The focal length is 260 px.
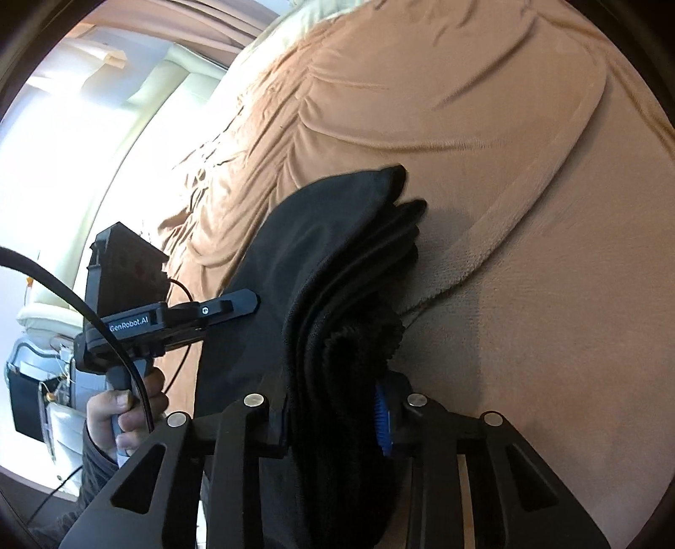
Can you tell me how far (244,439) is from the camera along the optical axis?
0.063 metres

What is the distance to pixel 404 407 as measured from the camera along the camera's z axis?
3.13 inches

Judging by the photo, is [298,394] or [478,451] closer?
[478,451]

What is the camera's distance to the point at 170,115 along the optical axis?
33.63 inches

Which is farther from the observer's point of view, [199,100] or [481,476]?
[199,100]

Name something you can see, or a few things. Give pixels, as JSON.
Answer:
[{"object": "wrinkled tan blanket", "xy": [464, 105]}, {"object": "pants", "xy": [337, 275]}]

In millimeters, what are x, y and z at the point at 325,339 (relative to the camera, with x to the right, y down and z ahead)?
(-4, 16, 91)

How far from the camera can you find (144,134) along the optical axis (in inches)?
31.02

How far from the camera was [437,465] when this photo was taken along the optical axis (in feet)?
0.179

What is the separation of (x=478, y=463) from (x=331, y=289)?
0.077 meters

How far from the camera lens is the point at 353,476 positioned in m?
0.094

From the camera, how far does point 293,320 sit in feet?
0.305

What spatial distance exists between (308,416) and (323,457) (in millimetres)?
22

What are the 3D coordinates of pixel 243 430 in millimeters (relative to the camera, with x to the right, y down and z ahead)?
(-27, 39, 66)

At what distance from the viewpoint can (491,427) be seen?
0.066m

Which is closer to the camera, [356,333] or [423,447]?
[423,447]

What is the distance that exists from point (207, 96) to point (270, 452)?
58.05 inches

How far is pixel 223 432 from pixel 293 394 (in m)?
0.029
